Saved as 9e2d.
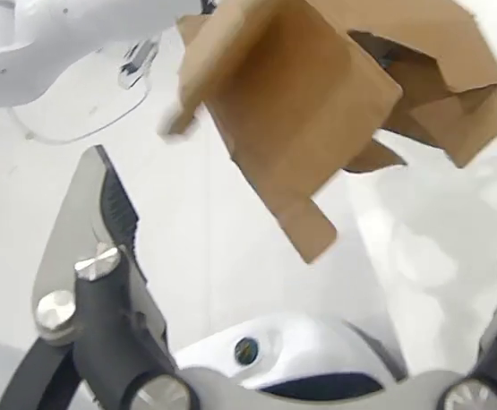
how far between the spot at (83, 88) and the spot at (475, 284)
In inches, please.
126.4
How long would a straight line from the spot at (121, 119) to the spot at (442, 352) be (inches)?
93.8
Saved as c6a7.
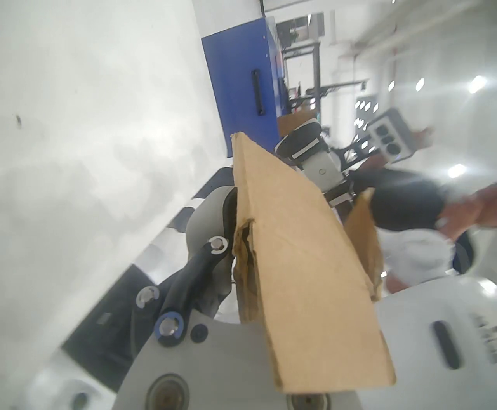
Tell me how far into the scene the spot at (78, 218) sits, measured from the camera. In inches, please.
8.2
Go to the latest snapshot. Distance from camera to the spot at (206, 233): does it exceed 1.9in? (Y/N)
Y
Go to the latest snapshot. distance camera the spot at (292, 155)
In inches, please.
9.5
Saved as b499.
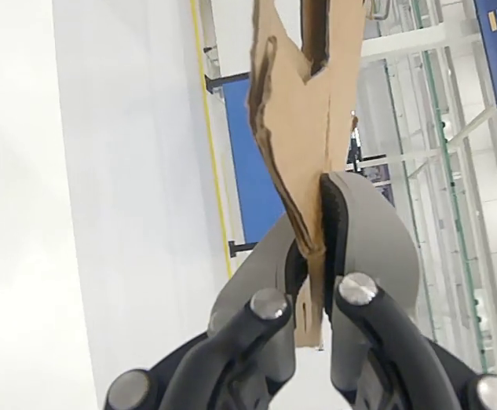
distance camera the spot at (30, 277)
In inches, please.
23.0
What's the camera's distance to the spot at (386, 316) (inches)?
3.1
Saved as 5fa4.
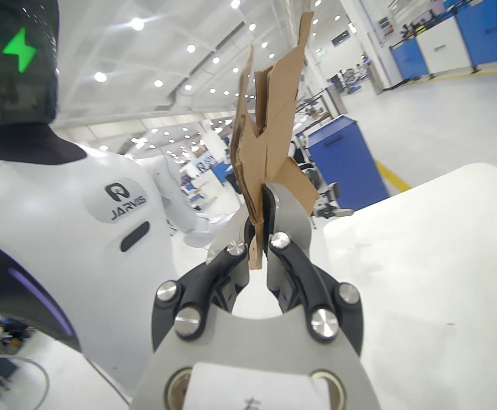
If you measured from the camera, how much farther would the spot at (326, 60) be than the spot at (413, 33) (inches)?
76.9
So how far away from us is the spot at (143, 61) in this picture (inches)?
156.8
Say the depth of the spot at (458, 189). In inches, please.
22.4
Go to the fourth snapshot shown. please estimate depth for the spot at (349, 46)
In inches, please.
214.7
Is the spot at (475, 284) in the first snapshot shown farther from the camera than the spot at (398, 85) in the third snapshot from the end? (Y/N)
N
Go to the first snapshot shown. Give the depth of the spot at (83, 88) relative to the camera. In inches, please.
122.9
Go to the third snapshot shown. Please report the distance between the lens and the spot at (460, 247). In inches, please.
181.5
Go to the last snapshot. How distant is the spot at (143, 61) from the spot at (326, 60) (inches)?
212.5
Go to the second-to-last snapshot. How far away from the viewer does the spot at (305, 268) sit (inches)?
4.3
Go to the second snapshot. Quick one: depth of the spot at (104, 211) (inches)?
9.4
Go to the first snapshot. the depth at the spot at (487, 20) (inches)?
17.3
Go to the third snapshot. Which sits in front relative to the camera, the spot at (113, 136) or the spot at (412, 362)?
spot at (412, 362)
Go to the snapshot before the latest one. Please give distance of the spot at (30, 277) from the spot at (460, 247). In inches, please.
201.7
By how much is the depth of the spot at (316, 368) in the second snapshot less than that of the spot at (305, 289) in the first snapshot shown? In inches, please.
45.4
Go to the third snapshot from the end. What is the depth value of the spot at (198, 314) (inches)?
2.5
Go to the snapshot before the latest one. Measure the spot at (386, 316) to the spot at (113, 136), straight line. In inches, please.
89.3
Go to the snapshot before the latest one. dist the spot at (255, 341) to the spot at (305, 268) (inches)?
1.4
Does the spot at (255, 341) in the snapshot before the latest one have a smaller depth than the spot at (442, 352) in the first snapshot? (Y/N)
Y
